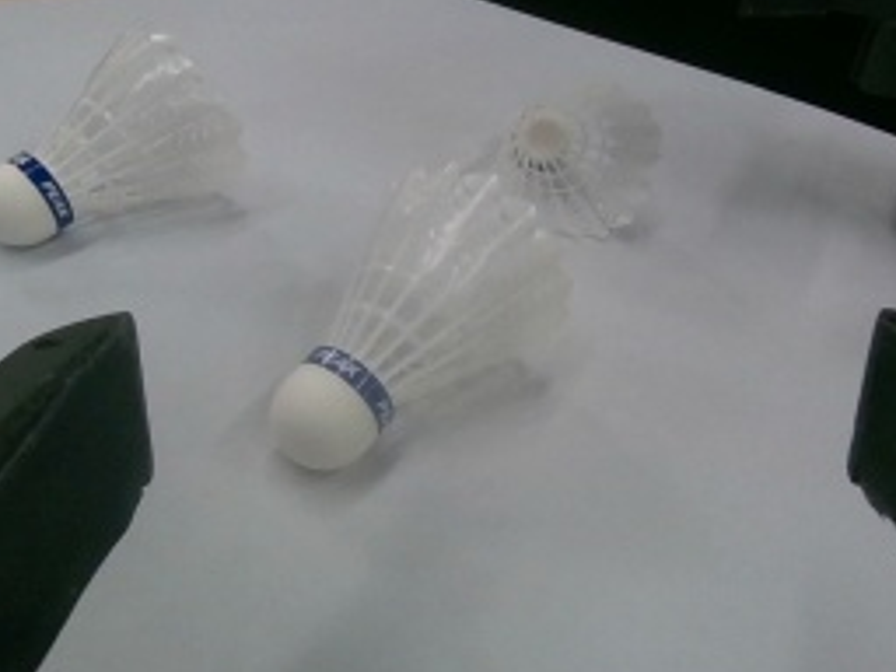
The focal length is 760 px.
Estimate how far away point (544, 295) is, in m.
0.200
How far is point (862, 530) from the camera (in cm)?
20.3
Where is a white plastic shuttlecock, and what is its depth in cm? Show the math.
Position in the image: (138, 148)
Edge pixels: (46, 240), (204, 82)
Size in pixels = √((204 - 46)² + (240 - 82)²) = 223 px
Real size ≈ 7.0 cm
Distance = focal length × real size / size in pixels = 760 × 7.0 / 223 = 23.9 cm
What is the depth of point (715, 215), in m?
0.341
